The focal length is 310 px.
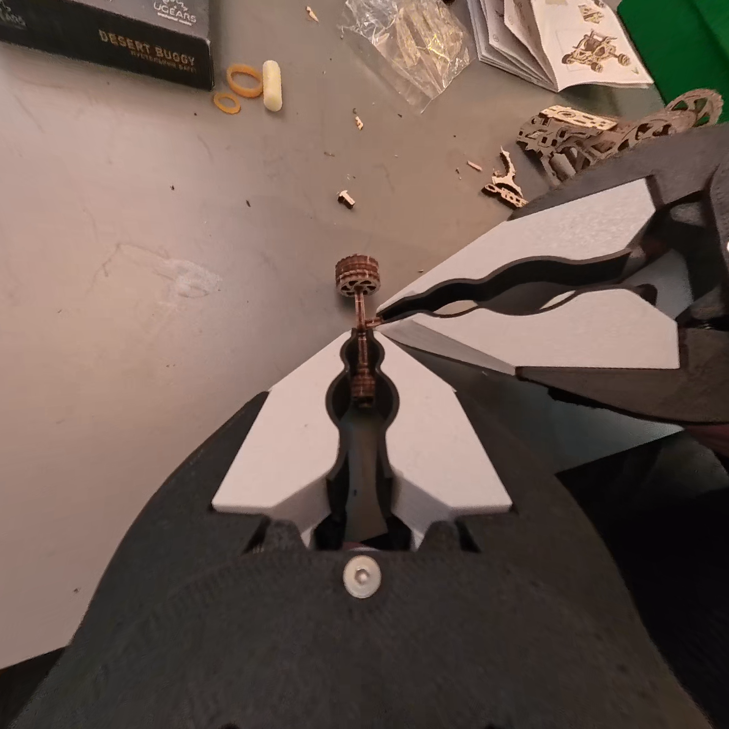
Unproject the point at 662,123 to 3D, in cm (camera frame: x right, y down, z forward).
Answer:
(17.0, -13.7, 17.4)

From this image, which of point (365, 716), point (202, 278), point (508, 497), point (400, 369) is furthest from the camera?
point (202, 278)

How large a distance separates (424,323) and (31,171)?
0.577 feet

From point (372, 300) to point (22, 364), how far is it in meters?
0.144

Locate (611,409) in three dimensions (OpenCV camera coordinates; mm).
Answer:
(76, 14, 93)

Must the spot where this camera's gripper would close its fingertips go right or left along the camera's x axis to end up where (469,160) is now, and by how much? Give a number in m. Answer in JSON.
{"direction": "right", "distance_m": 0.077}

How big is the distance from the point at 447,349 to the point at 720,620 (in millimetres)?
149

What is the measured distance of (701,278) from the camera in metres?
0.093

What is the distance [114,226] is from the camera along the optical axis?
133 millimetres

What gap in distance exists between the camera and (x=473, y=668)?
0.132 feet

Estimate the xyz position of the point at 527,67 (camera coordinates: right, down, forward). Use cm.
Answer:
(14.4, -26.2, 27.0)

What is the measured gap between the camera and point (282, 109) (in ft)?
0.590

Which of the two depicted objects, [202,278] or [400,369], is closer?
[400,369]

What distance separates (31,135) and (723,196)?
25.2 cm

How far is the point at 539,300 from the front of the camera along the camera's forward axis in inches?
5.56

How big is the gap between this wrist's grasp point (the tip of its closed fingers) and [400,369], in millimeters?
51

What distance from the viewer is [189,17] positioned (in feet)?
0.478

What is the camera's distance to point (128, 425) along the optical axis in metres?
0.117

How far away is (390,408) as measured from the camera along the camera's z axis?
0.330ft

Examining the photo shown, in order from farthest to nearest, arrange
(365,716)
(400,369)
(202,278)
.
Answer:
(202,278)
(400,369)
(365,716)

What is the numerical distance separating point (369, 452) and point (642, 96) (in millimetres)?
517

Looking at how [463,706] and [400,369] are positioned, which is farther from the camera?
[400,369]

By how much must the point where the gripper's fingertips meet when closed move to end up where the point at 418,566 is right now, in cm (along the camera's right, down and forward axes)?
(0.9, 4.9, -10.1)

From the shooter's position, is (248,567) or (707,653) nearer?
(248,567)

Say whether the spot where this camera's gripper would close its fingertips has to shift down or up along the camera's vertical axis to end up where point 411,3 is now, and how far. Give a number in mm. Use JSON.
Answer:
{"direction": "up", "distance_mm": 240}

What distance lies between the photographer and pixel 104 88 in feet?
0.485

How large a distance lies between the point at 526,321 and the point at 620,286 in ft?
0.089
